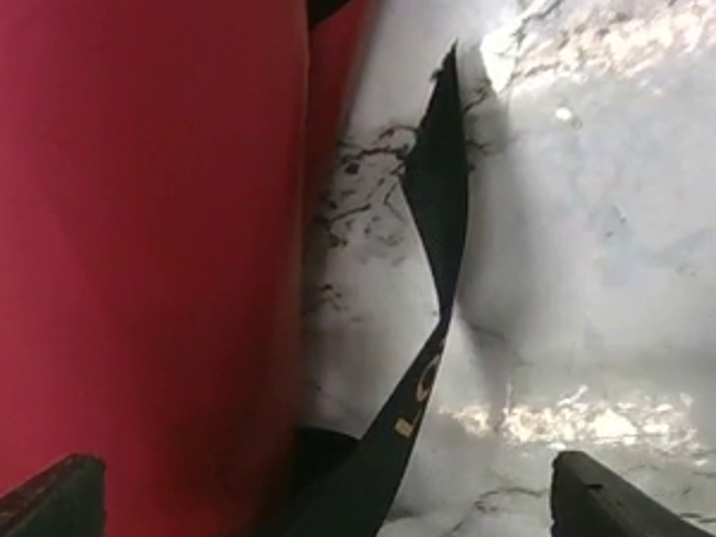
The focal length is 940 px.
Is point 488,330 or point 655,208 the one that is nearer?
point 655,208

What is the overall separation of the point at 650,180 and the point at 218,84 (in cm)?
7.7

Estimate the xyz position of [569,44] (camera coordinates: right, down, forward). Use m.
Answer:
(0.038, -0.040, 0.173)

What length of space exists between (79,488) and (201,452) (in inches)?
1.73

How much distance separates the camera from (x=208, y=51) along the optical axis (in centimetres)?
15.1

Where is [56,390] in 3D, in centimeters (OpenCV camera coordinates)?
(-5.4, 2.2, 16.5)

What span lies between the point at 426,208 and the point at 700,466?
73 millimetres

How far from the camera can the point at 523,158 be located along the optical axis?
0.180 m

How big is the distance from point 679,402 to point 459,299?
0.048 meters

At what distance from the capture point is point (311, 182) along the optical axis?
0.650ft

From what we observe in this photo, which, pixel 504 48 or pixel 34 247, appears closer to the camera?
pixel 34 247

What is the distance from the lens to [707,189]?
6.47 inches

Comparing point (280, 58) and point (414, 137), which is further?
point (414, 137)

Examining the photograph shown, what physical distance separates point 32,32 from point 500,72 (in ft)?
0.277

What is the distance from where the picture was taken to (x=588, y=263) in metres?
0.177

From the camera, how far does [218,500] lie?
183mm

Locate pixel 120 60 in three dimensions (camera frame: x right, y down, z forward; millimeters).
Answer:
(-36, -31, 145)

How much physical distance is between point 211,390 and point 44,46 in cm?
6.7

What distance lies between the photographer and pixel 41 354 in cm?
16.2

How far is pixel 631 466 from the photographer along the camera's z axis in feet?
0.591

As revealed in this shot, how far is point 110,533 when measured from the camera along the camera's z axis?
178 millimetres
